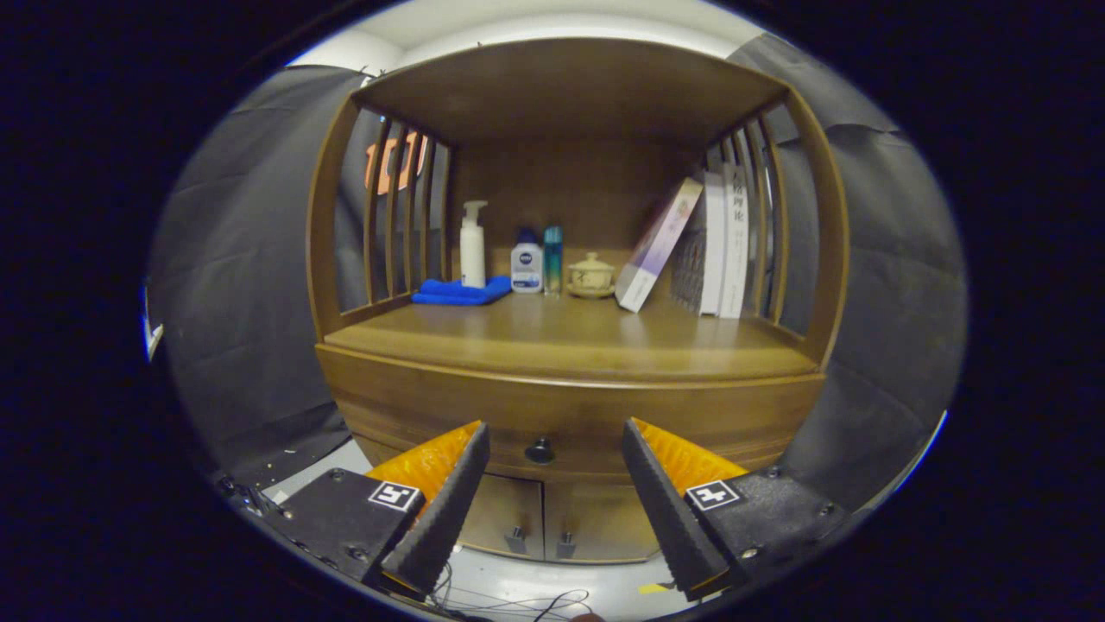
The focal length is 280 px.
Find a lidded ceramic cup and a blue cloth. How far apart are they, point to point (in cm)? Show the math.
Lidded ceramic cup: at (591, 275), depth ≈ 45.3 cm
Blue cloth: at (459, 292), depth ≈ 42.4 cm
Offset in the image plane ≈ 21.5 cm
Depth offset = 45.3 - 42.4 = 2.9 cm
Straight-line distance = sqrt(offset in the image plane^2 + depth offset^2) = sqrt(21.5^2 + 2.9^2) = 21.7 cm
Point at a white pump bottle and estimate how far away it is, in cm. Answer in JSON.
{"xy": [472, 245], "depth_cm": 47.6}
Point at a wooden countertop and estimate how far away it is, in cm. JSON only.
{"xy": [571, 336], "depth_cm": 28.6}
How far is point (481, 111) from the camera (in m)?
0.330
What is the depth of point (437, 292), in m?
0.429
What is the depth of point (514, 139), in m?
0.468
